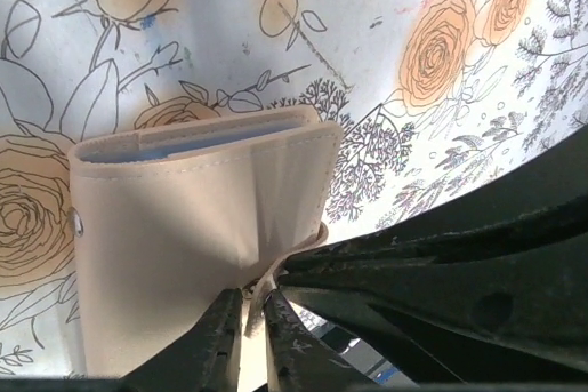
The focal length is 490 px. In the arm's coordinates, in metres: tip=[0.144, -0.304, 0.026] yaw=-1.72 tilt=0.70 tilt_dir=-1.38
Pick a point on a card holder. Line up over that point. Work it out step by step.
Card holder: at (200, 193)
Spot straight below the gripper: (251, 300)
Gap right in the picture ≈ -0.016 m
Gap up in the picture ≈ 0.045 m
Picture right, in the arm's axes = (cos(yaw), sin(yaw)) = (cos(-1.72), sin(-1.72)) = (-0.149, -0.989)
Picture up, in the arm's axes = (-sin(yaw), cos(yaw)) = (0.989, -0.149)
Move = gap right * picture right + gap up * picture up = -0.016 * (-0.149, -0.989) + 0.045 * (0.989, -0.149) = (0.047, 0.009) m
Target = tip + move = (0.144, -0.304) + (0.047, 0.009) = (0.191, -0.295) m
Distance to move = sqrt(0.047^2 + 0.009^2) = 0.048 m
Lined up already (within 0.02 m)? 0.048 >= 0.02, so no
